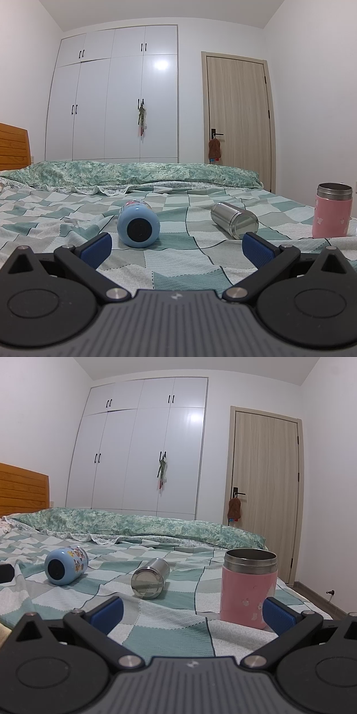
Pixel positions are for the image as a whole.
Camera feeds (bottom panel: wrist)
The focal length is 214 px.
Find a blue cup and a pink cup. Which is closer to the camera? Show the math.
Blue cup: pixel (66, 565), depth ≈ 39.0 cm
Pink cup: pixel (248, 589), depth ≈ 27.2 cm
Compare the depths: 27.2 < 39.0
Closer: pink cup
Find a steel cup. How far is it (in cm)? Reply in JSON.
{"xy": [150, 578], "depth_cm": 39.4}
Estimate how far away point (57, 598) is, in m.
0.314
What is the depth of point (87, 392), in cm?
220.7
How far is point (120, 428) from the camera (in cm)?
227.5
